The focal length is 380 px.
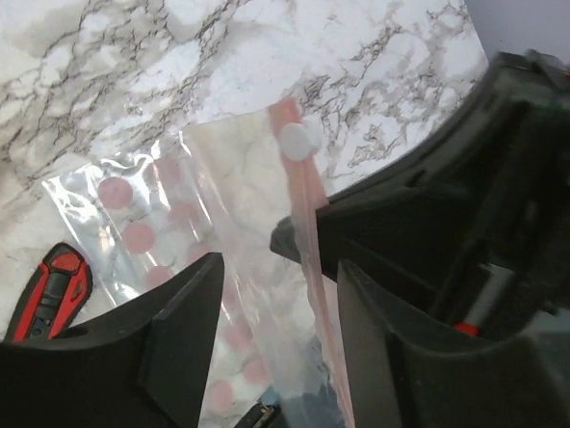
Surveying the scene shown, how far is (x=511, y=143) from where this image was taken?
106mm

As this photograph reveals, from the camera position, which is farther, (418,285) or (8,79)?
(8,79)

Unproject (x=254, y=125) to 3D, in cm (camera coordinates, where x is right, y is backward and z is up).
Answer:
(-2.9, -36.7, 8.5)

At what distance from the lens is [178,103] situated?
12.99 inches

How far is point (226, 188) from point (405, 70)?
0.951ft

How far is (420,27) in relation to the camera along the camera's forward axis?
49.4 cm

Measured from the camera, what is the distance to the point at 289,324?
0.381 m

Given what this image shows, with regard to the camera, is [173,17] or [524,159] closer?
[524,159]

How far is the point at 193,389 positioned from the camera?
0.104 m

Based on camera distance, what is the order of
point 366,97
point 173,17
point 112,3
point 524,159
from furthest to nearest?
point 366,97, point 173,17, point 112,3, point 524,159

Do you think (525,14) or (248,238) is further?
(525,14)

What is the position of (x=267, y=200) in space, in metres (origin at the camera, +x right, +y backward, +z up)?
(-0.017, -0.371, 0.013)

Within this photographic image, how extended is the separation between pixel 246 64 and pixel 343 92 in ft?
0.388

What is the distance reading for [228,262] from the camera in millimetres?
350

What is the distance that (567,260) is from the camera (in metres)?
0.104

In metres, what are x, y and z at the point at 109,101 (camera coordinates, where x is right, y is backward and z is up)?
(-0.139, -0.302, 0.089)

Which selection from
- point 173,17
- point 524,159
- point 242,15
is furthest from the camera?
point 242,15

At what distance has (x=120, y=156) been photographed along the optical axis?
30.5 cm

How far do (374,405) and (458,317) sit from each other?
0.071 metres

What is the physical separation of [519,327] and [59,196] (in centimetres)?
29.8

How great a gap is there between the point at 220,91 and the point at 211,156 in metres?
0.062

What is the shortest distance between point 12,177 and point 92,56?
0.360ft

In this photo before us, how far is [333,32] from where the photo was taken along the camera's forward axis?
41.9 centimetres
